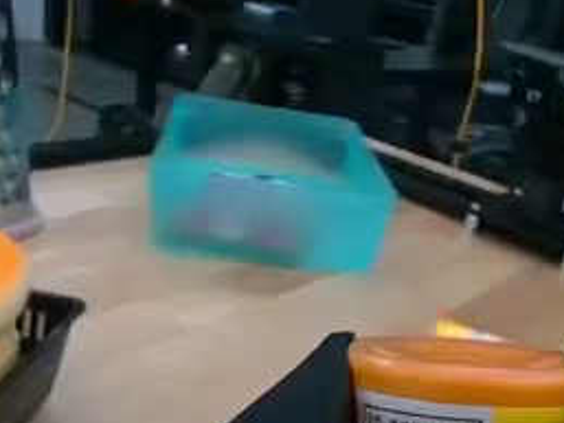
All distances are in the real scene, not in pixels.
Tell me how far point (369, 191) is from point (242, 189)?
0.423ft

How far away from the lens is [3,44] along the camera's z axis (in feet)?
1.65

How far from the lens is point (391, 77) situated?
2144mm

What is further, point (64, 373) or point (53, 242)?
point (53, 242)

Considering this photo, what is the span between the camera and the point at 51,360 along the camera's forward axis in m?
0.34

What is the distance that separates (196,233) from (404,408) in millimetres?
474

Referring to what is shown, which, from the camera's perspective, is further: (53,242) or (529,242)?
(529,242)

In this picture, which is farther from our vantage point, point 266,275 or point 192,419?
point 266,275

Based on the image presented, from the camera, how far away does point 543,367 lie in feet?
0.28

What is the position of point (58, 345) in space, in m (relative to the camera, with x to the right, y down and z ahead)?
(-0.101, 0.062, 0.343)

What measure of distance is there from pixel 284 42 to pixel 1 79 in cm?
204.5

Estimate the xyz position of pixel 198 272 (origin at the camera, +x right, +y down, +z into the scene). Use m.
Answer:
(-0.058, 0.045, 0.530)

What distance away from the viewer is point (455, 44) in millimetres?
3508

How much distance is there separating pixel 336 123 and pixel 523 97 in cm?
19.7

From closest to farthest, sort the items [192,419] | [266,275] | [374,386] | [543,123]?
[374,386]
[192,419]
[266,275]
[543,123]

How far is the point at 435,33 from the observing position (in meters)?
3.57

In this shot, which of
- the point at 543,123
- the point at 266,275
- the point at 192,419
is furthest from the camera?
the point at 543,123

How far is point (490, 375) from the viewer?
0.267 ft

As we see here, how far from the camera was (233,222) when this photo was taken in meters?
0.55

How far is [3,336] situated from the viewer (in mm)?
308

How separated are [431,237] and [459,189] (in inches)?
5.02

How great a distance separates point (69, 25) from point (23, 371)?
5.09 m

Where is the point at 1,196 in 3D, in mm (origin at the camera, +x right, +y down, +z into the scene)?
(-191, -10, 528)
